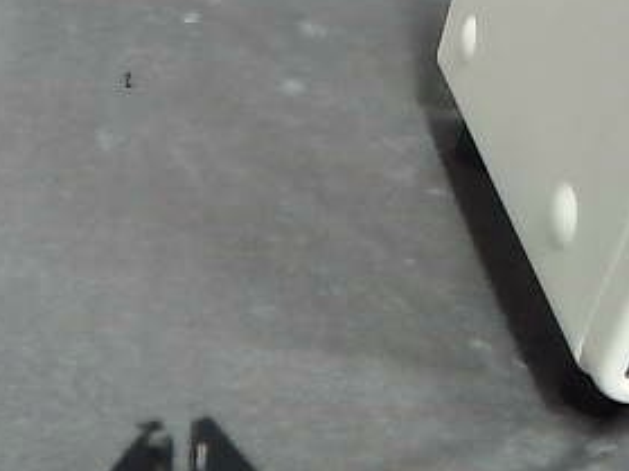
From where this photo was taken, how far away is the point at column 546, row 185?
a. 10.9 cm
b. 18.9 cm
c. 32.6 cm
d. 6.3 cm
c
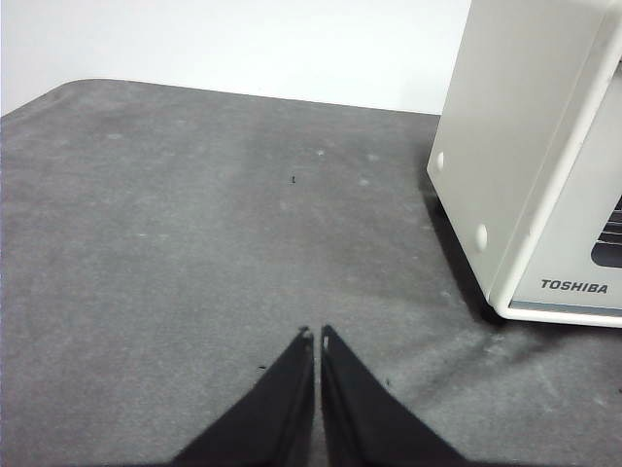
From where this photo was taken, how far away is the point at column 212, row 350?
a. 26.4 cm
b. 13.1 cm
a
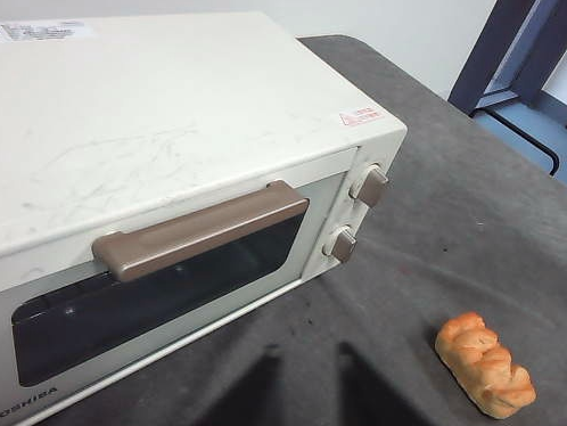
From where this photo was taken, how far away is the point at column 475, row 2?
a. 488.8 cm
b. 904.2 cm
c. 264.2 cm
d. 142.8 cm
d
